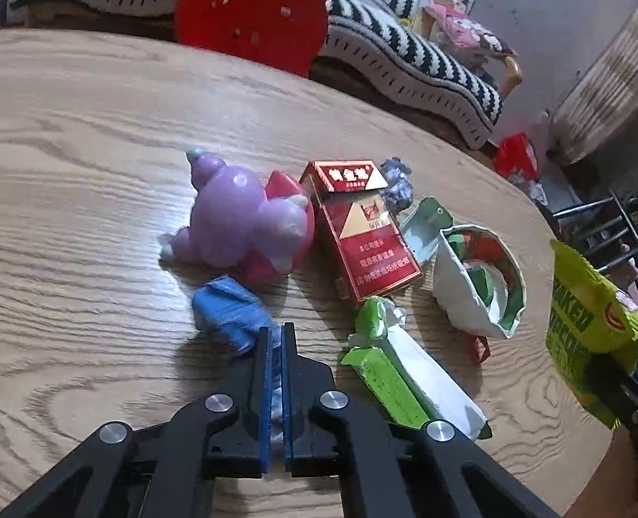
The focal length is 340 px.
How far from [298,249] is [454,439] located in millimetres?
116

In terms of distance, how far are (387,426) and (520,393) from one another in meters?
0.271

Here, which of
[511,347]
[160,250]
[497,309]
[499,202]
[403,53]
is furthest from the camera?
[403,53]

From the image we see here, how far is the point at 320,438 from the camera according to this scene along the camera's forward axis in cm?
7.3

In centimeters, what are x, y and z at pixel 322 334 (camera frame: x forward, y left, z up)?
(19.4, -0.3, -4.4)

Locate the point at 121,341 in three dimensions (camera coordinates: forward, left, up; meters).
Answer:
(0.136, 0.091, -0.040)

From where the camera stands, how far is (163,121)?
22.6 cm

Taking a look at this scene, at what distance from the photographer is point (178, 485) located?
0.160 feet

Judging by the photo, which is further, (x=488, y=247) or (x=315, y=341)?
(x=488, y=247)

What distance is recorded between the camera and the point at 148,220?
0.581 ft

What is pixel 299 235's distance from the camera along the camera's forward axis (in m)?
0.161

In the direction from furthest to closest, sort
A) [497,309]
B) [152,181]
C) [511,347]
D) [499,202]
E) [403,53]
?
1. [403,53]
2. [499,202]
3. [511,347]
4. [497,309]
5. [152,181]

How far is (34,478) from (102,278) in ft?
0.353

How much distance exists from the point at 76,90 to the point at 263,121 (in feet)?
0.562

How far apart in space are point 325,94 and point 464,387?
34.6cm

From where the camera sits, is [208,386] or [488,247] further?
[488,247]

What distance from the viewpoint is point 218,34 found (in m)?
0.518

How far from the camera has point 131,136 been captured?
0.203m

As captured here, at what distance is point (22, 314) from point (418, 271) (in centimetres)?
22.8

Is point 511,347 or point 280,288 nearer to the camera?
point 280,288

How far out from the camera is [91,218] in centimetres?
15.8

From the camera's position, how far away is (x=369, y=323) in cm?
17.3

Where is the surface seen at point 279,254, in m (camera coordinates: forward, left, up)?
(0.161, 0.019, 0.002)
